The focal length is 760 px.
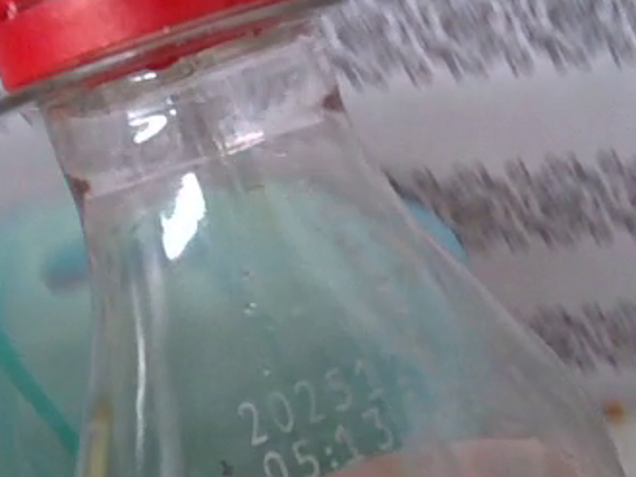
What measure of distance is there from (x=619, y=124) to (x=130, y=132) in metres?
0.450

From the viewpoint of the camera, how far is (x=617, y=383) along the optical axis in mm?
600

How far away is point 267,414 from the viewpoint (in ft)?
0.208

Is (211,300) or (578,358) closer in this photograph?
(211,300)

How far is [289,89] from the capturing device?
0.073 metres

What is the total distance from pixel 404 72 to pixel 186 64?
40.0 cm

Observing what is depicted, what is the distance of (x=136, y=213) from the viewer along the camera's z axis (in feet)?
0.232

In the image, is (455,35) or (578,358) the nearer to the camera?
(455,35)

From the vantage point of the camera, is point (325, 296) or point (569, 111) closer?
point (325, 296)

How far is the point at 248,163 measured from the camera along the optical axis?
0.233ft

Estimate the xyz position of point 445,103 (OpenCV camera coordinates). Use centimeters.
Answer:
(7.8, -8.2, 46.4)

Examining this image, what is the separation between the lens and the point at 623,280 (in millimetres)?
540

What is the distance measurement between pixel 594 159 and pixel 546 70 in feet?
0.240

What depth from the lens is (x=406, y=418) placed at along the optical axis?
6.3cm

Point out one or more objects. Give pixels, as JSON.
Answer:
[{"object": "clear bottle", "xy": [300, 379]}]

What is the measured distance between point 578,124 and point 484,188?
7.2cm

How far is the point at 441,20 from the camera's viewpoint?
43.3cm

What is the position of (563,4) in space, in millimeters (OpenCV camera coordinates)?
(138, -131, 424)
